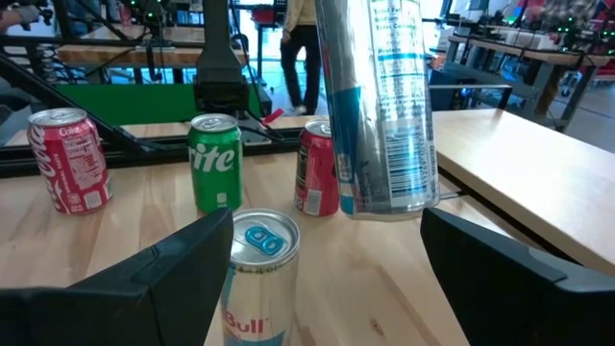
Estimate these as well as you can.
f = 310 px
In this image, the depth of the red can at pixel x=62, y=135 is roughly 34cm.
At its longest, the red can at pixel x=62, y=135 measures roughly 13cm.
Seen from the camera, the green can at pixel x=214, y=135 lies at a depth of 36cm.
